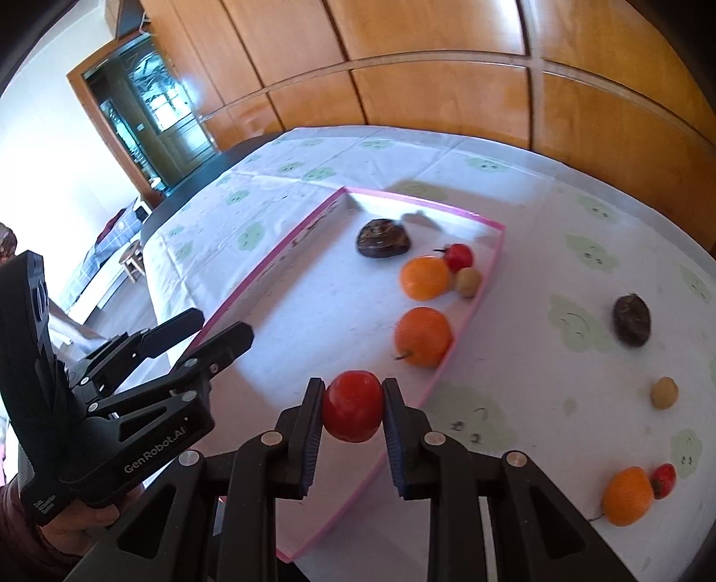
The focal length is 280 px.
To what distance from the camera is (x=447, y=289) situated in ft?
0.702

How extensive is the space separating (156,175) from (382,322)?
4612 mm

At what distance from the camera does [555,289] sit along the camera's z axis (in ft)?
0.626

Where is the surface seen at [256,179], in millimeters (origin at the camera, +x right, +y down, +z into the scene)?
(-195, -271, 491)

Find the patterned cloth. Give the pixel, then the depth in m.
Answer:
[559,251], 0.209 m

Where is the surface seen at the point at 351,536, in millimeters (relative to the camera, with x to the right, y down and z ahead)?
(0, 142, 133)

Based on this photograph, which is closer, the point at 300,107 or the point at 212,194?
the point at 212,194

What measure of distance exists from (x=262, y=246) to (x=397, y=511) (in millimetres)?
314

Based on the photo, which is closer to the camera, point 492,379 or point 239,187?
point 492,379

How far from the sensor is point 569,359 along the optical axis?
6.20 inches

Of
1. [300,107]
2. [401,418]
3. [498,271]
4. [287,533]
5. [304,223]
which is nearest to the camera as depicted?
[401,418]

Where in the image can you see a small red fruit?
(663, 480)

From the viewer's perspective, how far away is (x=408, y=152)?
37.4cm

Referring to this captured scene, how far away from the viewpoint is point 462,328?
165 mm

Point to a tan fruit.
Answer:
[663, 393]

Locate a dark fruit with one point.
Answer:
(631, 320)

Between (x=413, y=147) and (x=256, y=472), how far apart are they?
1.520ft

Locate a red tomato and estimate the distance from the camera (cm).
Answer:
(354,412), 10.1 cm

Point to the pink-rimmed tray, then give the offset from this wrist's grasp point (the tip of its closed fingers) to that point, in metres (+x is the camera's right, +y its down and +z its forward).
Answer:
(335, 306), offset (-0.015, -0.042, 0.106)

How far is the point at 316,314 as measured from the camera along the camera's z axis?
235 millimetres

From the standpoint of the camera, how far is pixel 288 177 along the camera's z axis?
1.427 ft

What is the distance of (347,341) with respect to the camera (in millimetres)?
214

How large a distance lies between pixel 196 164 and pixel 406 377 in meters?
4.571
